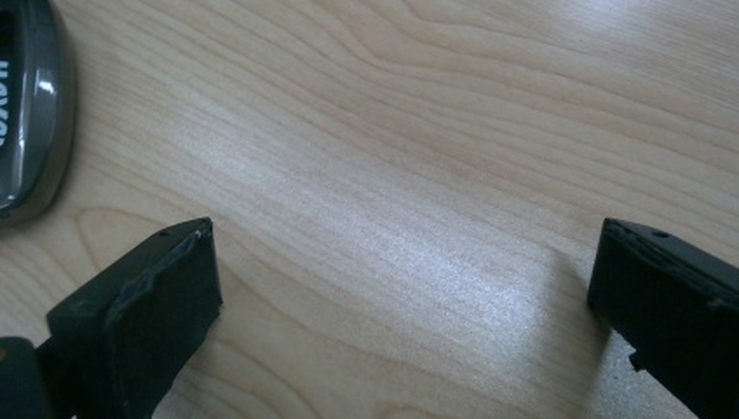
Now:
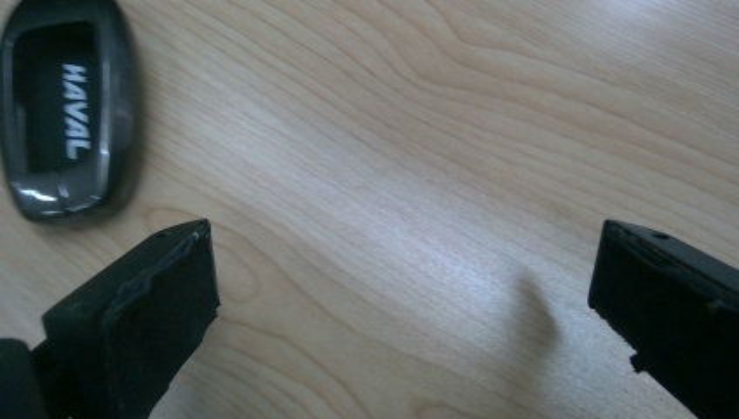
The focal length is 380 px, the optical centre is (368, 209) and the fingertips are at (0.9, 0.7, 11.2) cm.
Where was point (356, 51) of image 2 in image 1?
[307, 34]
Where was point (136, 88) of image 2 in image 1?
[67, 82]
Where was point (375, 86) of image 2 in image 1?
[328, 68]
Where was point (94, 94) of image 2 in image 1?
[15, 88]
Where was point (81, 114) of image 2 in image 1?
[2, 111]
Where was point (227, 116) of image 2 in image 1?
[169, 107]
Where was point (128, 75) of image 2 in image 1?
[55, 68]
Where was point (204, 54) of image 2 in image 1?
[145, 46]
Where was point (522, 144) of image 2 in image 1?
[488, 118]
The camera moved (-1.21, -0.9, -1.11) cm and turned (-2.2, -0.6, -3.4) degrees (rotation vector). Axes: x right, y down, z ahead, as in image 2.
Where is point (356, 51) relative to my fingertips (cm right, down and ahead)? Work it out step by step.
In image 1: (307, 34)
Lens distortion: small
With the camera's turn undone = (307, 34) rotated by (2.2, 0.6, 3.4) degrees = (321, 13)
Disparity in y = 13 - 51 = -38 px
Pixels from centre = 13 - 209 = -196 px
Depth = (focal length · move down - pixels from centre · move ahead) / disparity = (380 · (-0.9) - (-196) · (-1.11)) / (-38) = (-342 - 217.56) / (-38) = -559.56 / (-38) = 14.7 cm
Right of the camera = (x - centre x) · depth / focal length = (356 - 368) · 14.7 / 380 = -0.5 cm
Down from the camera = (y - centre y) · depth / focal length = (51 - 209) · 14.7 / 380 = -6.1 cm
From the fingertips = (right, down, depth) - fingertips = (-0.5, -6.1, 14.7) - (0.9, 0.7, 11.2) = (-1.4, -6.8, 3.5) cm
Between the fingers? no
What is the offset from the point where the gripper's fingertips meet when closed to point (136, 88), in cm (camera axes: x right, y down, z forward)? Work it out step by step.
In image 1: (67, 82)
Lens distortion: small
With the camera's turn undone = (67, 82) rotated by (2.2, 0.6, 3.4) degrees = (78, 49)
Disparity in x = 78 - 136 = -58 px
Pixels from centre = 78 - 368 = -290 px
Depth = (focal length · move right - pixels from centre · move ahead) / disparity = (380 · (-1.21) - (-290) · (-1.11)) / (-58) = (-459.8 - 321.9) / (-58) = -781.7 / (-58) = 13.5 cm
Right of the camera = (x - centre x) · depth / focal length = (136 - 368) · 13.5 / 380 = -8.2 cm
Down from the camera = (y - centre y) · depth / focal length = (88 - 209) · 13.5 / 380 = -4.3 cm
From the fingertips = (right, down, depth) - fingertips = (-8.2, -4.3, 13.5) - (0.9, 0.7, 11.2) = (-9.1, -5.0, 2.3) cm
Between the fingers? no
